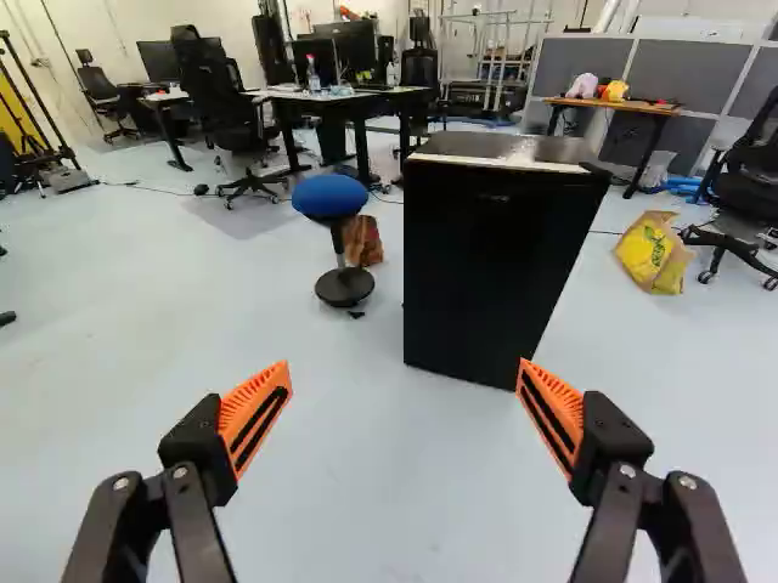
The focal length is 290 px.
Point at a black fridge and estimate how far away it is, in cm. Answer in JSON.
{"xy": [485, 262], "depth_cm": 79.3}
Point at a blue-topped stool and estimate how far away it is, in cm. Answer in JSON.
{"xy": [331, 198], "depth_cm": 109.9}
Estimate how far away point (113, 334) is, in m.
1.34
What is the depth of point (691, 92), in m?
2.29
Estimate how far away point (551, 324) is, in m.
1.34
